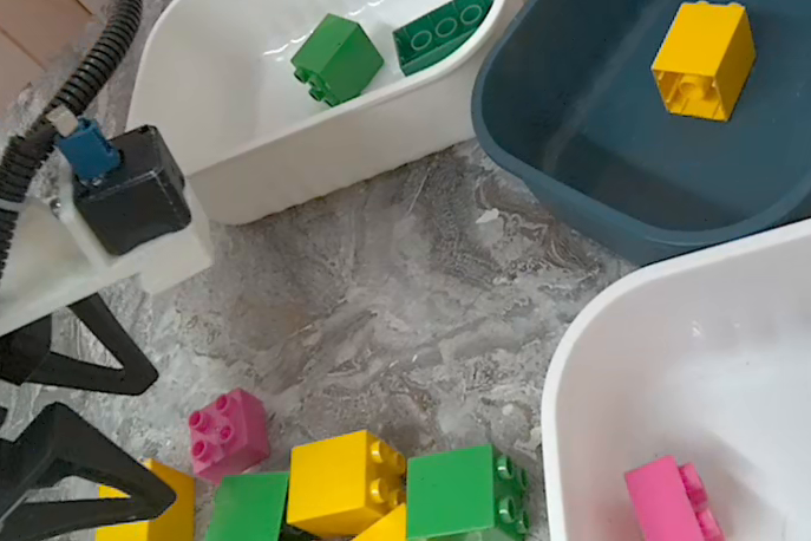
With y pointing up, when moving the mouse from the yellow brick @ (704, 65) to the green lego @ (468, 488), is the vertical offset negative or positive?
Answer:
Negative.
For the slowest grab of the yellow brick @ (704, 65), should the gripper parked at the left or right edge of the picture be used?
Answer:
Left.
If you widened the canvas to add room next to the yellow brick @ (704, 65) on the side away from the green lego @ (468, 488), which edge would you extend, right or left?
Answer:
Right.
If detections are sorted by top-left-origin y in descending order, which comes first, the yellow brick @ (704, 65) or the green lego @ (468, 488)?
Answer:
The green lego.
